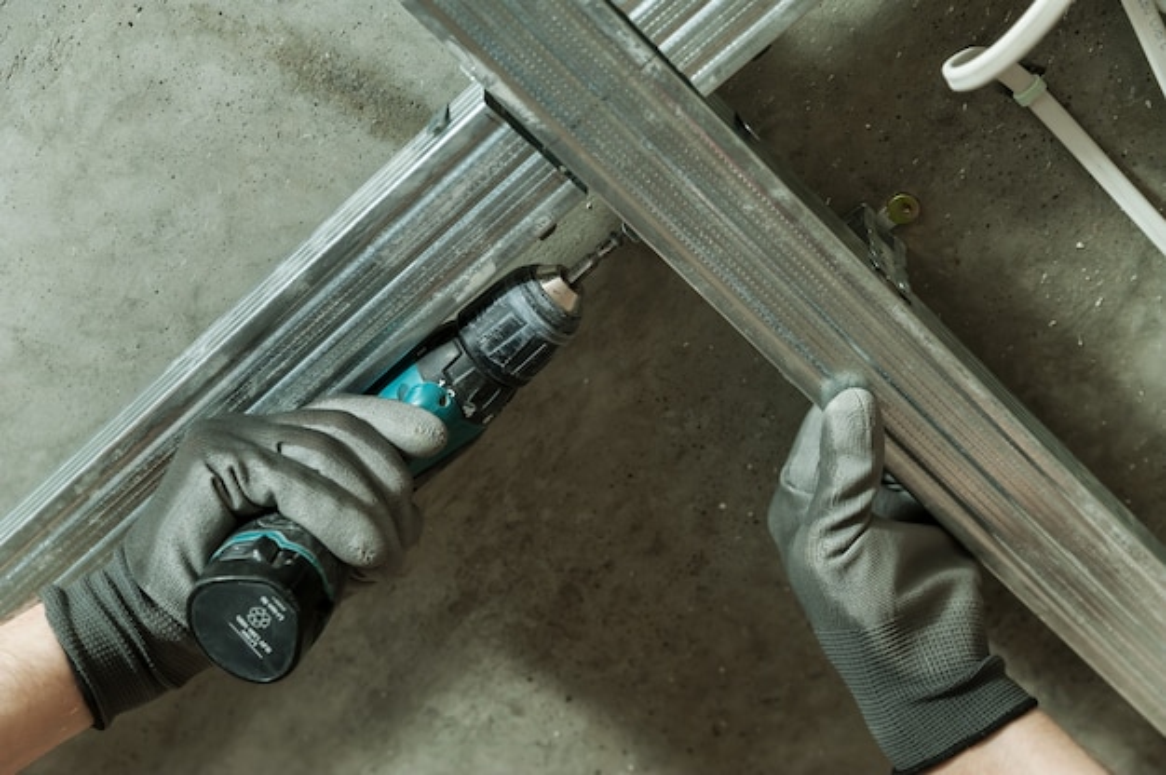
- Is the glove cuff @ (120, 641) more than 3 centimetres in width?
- yes
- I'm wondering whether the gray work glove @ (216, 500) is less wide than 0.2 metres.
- yes
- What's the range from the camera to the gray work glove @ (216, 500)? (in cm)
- about 73.5 centimetres
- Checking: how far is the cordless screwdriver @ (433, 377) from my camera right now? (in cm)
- about 77.5 centimetres
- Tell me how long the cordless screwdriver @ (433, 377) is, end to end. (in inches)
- about 10.7 inches
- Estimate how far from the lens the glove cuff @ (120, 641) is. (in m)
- about 0.747 metres
